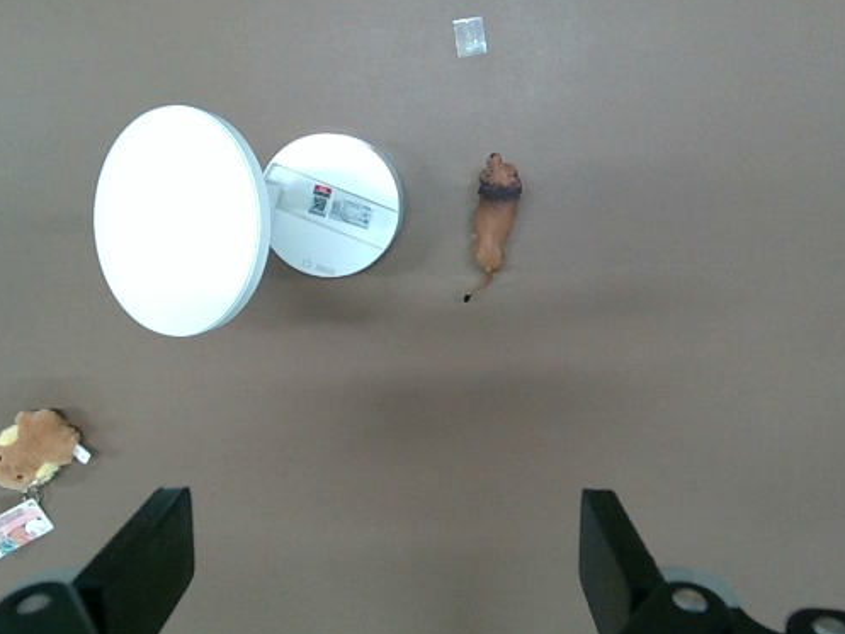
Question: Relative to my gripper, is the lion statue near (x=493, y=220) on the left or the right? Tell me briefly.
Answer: Right!

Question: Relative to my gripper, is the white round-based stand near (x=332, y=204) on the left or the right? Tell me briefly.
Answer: Left!

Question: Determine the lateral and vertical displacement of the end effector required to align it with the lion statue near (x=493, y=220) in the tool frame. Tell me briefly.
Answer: It's 5.8 cm right and 5.9 cm up.

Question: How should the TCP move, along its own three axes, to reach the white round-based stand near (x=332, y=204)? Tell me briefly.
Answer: You'd move 7.0 cm left, 7.0 cm up and 38.3 cm forward.

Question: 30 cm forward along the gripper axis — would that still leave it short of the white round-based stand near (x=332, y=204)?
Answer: yes

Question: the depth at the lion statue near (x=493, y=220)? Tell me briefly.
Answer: About 50.5 cm from the camera.

